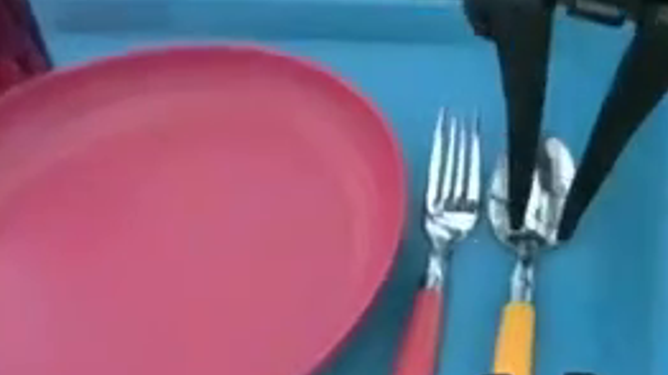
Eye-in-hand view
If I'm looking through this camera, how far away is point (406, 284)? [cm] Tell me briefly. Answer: Relative to the camera, point (406, 284) sits at a depth of 36.3 centimeters.
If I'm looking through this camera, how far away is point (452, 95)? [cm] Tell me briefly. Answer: Relative to the camera, point (452, 95) sits at a depth of 45.1 centimeters.
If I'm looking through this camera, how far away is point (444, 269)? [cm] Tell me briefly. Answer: Relative to the camera, point (444, 269) sits at a depth of 36.0 centimeters.
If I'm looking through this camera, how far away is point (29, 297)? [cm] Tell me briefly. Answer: Relative to the camera, point (29, 297) sits at a depth of 39.4 centimeters.
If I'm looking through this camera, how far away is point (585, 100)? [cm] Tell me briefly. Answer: Relative to the camera, point (585, 100) sits at a depth of 42.2 centimeters.
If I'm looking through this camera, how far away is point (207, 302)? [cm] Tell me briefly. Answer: Relative to the camera, point (207, 302) sits at a depth of 37.0 centimeters.
